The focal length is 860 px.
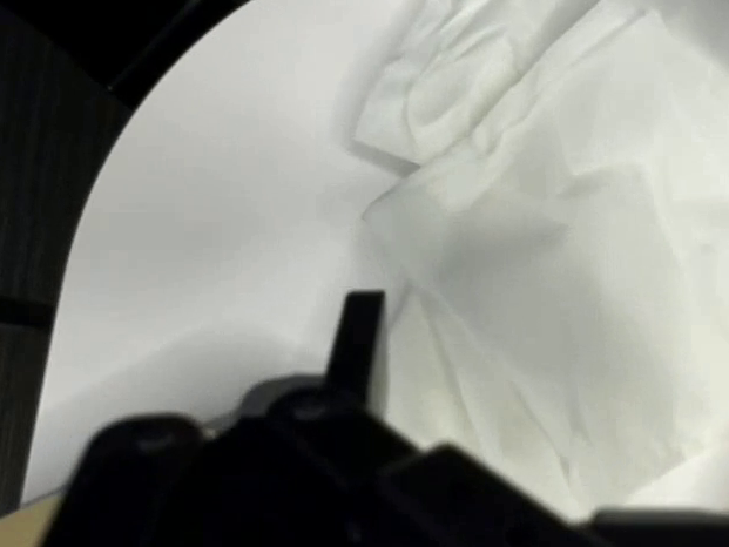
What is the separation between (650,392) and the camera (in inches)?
11.56

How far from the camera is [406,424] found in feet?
1.00

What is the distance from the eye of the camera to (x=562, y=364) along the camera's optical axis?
29.9cm

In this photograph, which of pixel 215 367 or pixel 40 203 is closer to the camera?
pixel 215 367

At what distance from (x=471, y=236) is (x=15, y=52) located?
1.11 meters

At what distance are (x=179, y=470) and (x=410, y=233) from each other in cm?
21.7

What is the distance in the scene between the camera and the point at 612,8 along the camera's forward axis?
30.8 cm

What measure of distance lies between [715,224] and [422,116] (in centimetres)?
11.3

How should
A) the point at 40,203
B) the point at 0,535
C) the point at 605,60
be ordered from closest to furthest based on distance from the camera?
the point at 0,535 → the point at 605,60 → the point at 40,203

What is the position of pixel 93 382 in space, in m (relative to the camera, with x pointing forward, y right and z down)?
(0.320, -0.095, 0.038)

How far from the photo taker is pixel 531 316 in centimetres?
30.2

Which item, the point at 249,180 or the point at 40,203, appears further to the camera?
the point at 40,203

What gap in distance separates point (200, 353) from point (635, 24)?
0.655 ft

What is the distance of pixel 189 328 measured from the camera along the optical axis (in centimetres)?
31.8

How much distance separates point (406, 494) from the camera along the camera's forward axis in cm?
8.7

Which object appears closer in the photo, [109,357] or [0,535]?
[0,535]

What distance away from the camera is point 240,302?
0.32 meters

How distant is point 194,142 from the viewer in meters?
0.32

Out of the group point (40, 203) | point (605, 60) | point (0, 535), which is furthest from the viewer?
point (40, 203)

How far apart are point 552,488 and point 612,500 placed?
21 millimetres

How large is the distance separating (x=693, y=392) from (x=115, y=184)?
0.22 metres

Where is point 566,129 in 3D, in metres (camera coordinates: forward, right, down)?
(0.307, 0.074, -0.053)

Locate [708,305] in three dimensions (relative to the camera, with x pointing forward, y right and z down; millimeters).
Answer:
(294, 121, 12)
